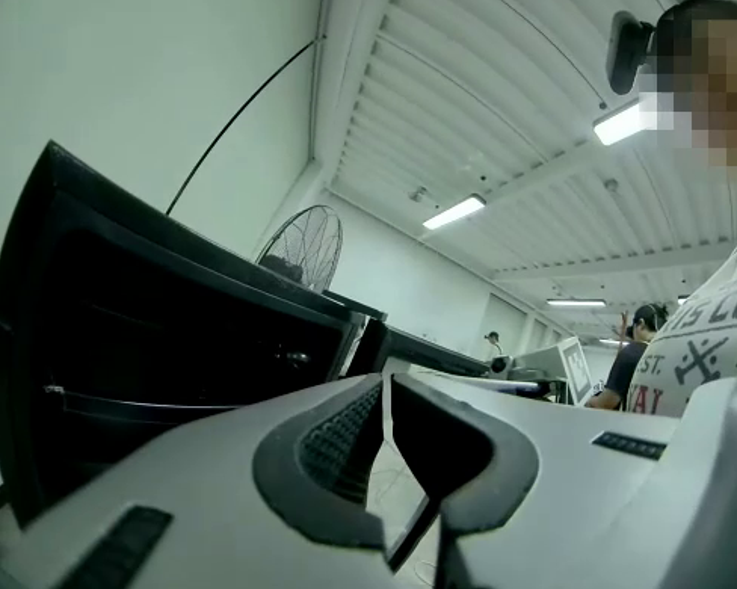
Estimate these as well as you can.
1. What's the straight distance from the point at (266, 112) over to the point at (453, 117), in mm? Digits only.
1552
2. Let me know the depth of the point at (521, 107). Give it in mm. Digits only.
1178
3. distance camera the point at (266, 112)
Give it in mm. Digits only.
1154
4. How far off is the point at (429, 358) from whoever took this picture, in mm? Digits only.
353
5. Next, the distance between the point at (334, 64) and the point at (200, 186). Give it in mm. Digits only.
1366
6. From the point at (429, 358), how far is the point at (547, 124), in mm? Digits only.
2084
7. how much further back is the point at (453, 117) compared to the point at (334, 64)
Give it in mm. Digits only.
348
8. please estimate depth for the point at (200, 186)
Give it in mm. Digits only.
994
